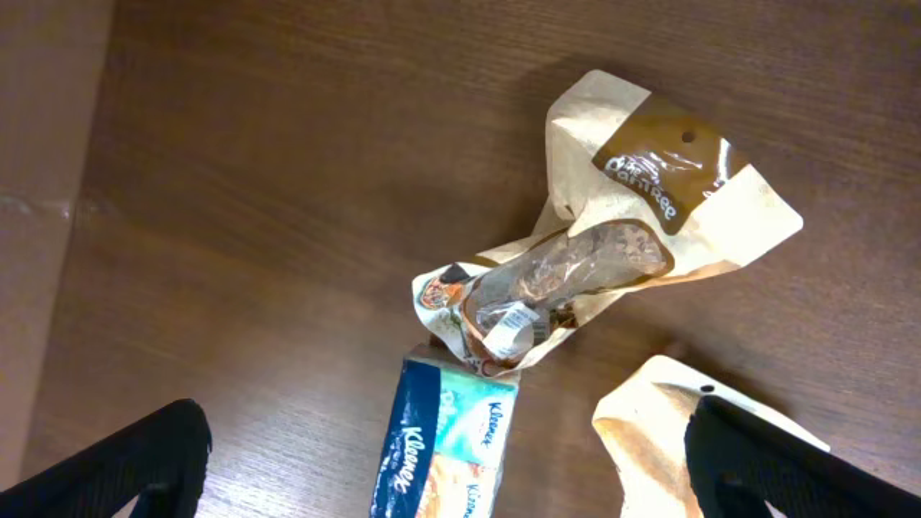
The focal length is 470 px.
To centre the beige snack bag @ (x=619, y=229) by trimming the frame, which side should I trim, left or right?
left
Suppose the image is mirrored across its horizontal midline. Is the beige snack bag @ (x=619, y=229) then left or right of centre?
right
